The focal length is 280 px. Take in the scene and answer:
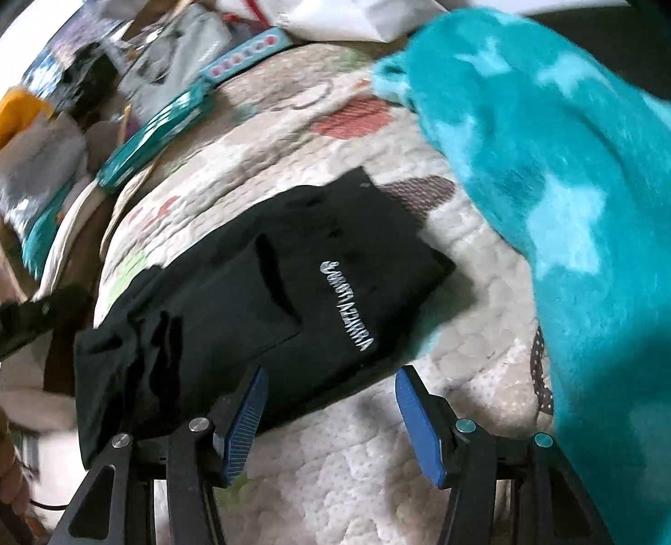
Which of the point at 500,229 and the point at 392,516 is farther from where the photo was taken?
the point at 500,229

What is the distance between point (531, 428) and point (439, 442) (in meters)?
0.09

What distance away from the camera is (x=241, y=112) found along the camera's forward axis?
47.1 centimetres

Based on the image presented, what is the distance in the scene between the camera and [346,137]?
29.8 cm

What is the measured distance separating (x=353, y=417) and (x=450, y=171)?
213mm

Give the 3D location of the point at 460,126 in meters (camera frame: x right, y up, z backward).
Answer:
(0.083, 0.100, -0.157)

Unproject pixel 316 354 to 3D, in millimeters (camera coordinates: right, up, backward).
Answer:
(-11, -48, -159)

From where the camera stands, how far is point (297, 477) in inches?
5.19

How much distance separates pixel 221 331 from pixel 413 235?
14.8cm

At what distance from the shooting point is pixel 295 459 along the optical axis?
140 millimetres

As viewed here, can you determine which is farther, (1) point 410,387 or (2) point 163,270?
(2) point 163,270

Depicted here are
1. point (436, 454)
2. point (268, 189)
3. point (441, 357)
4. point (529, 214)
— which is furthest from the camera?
point (268, 189)

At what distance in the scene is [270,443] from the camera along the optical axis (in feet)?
0.49

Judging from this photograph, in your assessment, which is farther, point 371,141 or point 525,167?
point 371,141

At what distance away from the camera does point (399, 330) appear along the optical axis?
0.502 feet

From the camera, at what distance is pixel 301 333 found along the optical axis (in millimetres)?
169

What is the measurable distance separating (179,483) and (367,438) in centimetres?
11.6

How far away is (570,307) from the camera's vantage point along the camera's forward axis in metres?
0.09

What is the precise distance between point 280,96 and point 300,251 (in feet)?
1.45

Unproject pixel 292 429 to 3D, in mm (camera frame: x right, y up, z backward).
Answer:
(-27, -97, -152)

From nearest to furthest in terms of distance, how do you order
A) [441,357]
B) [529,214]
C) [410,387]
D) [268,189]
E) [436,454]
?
[436,454] < [410,387] < [529,214] < [441,357] < [268,189]

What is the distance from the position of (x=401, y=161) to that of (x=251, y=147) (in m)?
0.19

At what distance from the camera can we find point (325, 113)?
1.021 feet
